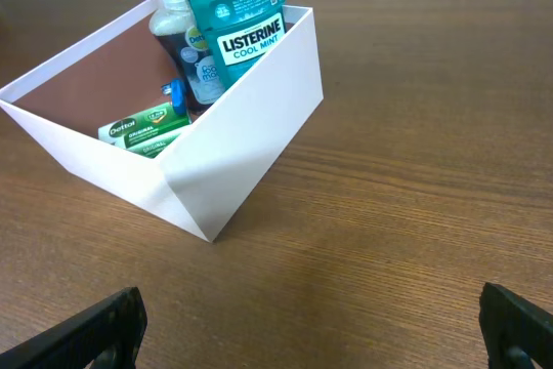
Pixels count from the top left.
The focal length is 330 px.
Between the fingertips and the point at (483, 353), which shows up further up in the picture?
the fingertips
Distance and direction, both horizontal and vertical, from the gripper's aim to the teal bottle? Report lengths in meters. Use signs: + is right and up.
[-0.051, 0.076]
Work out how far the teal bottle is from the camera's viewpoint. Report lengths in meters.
0.255
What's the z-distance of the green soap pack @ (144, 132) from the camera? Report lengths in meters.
0.310
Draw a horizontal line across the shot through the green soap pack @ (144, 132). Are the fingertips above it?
no
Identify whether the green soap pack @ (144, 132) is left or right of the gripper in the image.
left
